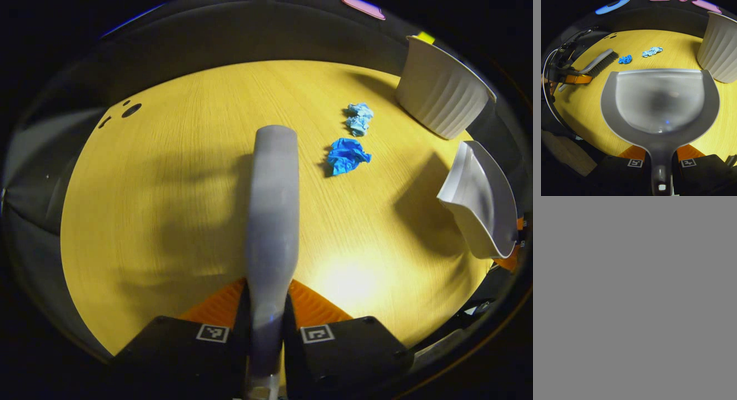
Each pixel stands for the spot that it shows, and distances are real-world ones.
The distance of point column 639, row 113 from point column 719, row 57 is about 9 inches.
Comparing point column 681, row 135 with the grey dustpan seen at column 659, row 100, the object at greater depth is the grey dustpan seen at column 659, row 100.
The depth of point column 634, row 118 is 6 inches.
Of point column 616, row 132 and point column 681, row 109, the one in front from the camera's view is point column 616, row 132.
Looking through the camera, point column 639, row 113 is about 6 inches away.
The camera sees point column 728, row 131 at a depth of 5 inches.
